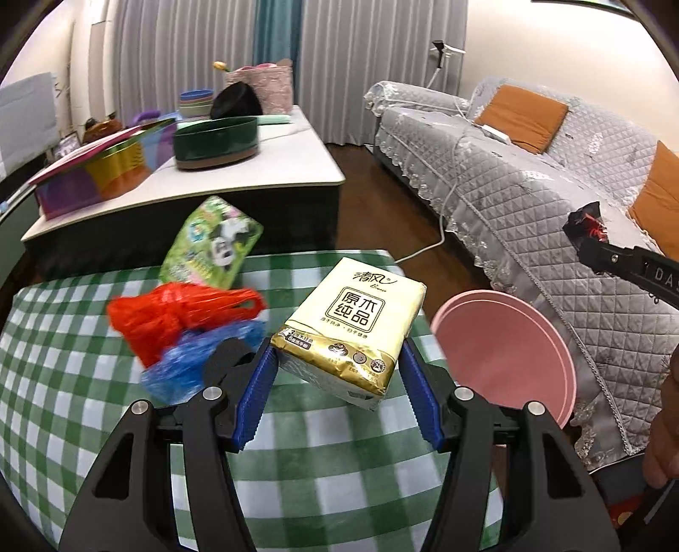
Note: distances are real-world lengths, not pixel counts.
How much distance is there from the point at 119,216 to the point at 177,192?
0.096m

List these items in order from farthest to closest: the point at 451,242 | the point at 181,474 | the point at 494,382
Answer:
the point at 451,242 > the point at 494,382 > the point at 181,474

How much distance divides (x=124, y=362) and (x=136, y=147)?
29.5 centimetres

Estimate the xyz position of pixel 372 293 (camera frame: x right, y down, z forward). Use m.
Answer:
(0.016, 0.008, 0.131)

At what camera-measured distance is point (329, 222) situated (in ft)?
1.077

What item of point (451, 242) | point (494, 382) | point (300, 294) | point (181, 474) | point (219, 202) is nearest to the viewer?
point (181, 474)

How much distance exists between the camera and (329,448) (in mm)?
170

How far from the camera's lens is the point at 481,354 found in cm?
41.7

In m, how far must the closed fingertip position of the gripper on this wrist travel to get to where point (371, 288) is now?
0.033

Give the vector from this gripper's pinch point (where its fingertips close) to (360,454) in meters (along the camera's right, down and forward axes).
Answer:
(0.016, 0.102, 0.036)

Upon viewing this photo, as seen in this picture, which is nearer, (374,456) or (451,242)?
(374,456)

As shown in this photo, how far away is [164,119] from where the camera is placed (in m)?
0.571

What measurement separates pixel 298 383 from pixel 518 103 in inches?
63.37

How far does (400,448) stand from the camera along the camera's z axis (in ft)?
0.561

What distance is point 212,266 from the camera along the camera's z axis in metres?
0.244

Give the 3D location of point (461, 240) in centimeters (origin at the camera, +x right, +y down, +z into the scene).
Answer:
(42.8, -12.7, 84.4)

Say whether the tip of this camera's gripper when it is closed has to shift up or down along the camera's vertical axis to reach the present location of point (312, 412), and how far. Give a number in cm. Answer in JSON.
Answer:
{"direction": "down", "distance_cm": 7.6}

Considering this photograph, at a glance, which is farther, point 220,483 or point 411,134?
point 411,134

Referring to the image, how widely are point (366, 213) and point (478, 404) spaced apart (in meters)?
1.112

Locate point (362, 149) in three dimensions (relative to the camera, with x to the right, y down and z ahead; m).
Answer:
(0.187, -1.048, 1.974)

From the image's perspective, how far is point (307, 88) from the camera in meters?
1.627

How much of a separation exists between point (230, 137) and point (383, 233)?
779 mm

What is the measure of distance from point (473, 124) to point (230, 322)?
1568 mm

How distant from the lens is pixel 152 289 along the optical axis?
27.1 centimetres

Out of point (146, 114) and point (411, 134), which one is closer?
point (146, 114)

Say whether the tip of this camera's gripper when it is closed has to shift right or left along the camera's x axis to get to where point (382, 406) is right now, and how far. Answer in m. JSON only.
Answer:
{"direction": "right", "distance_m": 0.036}

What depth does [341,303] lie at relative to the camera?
0.125 metres
